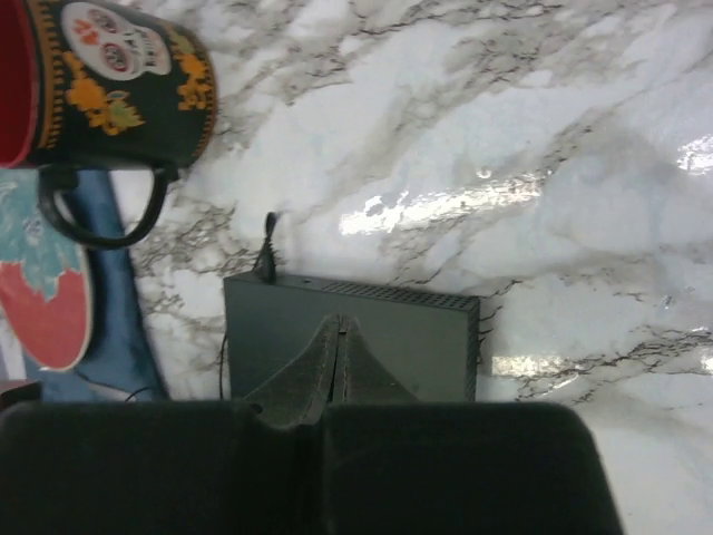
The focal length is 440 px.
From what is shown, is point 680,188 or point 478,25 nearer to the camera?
point 680,188

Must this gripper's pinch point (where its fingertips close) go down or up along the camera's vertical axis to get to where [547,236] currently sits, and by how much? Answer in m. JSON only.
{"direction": "up", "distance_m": 0.035}

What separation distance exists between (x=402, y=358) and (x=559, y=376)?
78mm

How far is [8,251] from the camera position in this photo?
0.48 m

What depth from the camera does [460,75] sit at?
21.3cm

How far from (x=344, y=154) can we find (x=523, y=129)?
10.0cm

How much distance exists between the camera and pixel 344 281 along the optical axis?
271 millimetres

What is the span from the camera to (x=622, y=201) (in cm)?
18.7

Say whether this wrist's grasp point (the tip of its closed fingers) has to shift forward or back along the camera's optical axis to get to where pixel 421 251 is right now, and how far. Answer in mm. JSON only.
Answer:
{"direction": "forward", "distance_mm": 92}

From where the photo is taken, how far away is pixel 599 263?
0.20m

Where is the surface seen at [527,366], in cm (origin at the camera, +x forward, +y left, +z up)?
(22.2, -8.5, -4.9)

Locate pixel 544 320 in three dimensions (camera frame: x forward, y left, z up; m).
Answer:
(0.213, -0.090, -0.025)

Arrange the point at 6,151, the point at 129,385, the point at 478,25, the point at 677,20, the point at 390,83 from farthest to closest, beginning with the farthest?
the point at 129,385 > the point at 6,151 > the point at 390,83 > the point at 478,25 > the point at 677,20

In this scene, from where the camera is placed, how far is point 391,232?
0.25m

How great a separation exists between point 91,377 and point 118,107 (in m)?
0.32

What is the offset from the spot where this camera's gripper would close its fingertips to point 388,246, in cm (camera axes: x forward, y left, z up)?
(10.2, -2.2, 3.3)

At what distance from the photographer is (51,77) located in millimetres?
214

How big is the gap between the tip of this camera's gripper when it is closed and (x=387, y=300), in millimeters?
81

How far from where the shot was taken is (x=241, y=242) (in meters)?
0.31

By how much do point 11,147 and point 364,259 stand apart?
0.22m

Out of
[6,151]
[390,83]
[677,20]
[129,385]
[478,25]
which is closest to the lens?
[677,20]

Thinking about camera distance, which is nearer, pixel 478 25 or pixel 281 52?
pixel 478 25

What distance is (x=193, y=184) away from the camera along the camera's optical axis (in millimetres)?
329

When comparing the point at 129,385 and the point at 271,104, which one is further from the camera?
the point at 129,385

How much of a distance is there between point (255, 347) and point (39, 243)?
0.32 metres

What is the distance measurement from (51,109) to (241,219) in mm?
124

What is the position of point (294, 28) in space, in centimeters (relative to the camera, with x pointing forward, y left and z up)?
(25.8, 3.9, 14.3)
